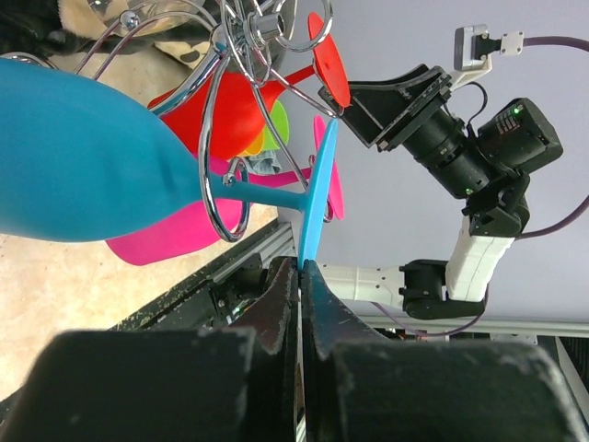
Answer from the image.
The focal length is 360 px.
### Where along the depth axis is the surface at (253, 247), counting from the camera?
84.0 cm

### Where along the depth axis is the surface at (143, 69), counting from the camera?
55.1 cm

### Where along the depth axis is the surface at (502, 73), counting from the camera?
74.9 cm

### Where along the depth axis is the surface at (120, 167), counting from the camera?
13.6 cm

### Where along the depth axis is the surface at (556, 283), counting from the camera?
83.7 cm

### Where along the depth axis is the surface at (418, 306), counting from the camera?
60.6 cm

